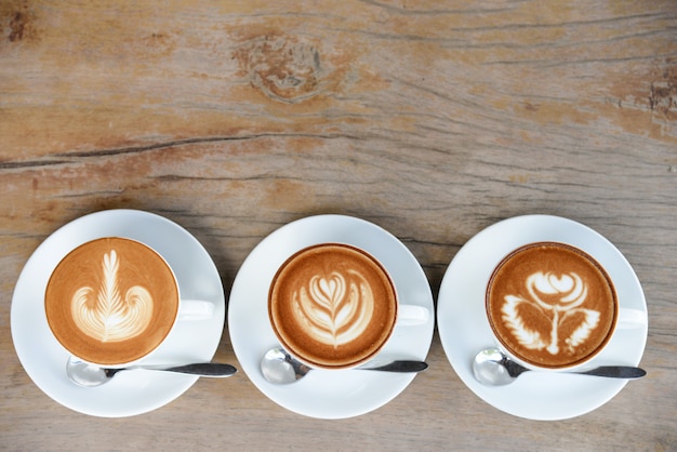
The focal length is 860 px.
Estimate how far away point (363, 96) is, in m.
0.650
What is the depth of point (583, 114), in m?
0.649
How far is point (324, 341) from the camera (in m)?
0.590
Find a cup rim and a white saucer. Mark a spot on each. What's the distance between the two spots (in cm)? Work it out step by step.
Cup rim: pixel (134, 356), depth ≈ 57.9 cm
White saucer: pixel (175, 346), depth ≈ 61.1 cm
Gap in the image plane ≈ 2.2 cm
Depth gap = 61.1 - 57.9 = 3.2 cm
Distance = √(gap in the image plane² + depth gap²) = √(2.2² + 3.2²) = 3.9 cm
